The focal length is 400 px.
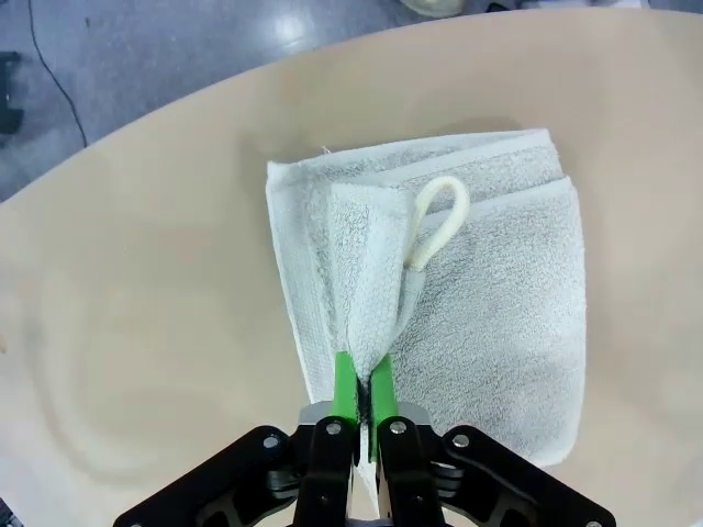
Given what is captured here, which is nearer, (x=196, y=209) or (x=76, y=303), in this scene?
(x=196, y=209)

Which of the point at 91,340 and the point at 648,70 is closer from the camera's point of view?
the point at 648,70

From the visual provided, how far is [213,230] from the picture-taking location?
0.706 ft

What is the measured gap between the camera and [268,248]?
0.217 meters

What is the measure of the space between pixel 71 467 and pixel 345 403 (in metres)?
0.358

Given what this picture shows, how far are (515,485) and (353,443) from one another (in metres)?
0.044

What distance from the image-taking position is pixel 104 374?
9.79 inches

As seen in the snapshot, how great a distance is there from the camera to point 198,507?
0.245 ft

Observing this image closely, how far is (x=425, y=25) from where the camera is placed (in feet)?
0.593

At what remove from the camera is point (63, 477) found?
0.295 metres

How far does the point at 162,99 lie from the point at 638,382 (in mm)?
1246

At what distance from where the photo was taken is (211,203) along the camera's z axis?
21.1cm

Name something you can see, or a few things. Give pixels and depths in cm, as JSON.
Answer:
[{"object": "towel", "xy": [494, 320], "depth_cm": 18.1}]

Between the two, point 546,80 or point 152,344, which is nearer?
point 546,80

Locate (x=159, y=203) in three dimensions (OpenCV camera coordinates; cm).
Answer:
(-11.3, -4.0, 21.1)

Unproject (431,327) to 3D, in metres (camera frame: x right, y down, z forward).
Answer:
(0.036, 0.026, 0.182)

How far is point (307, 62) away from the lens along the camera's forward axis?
18.8cm

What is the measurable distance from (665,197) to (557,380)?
0.143m
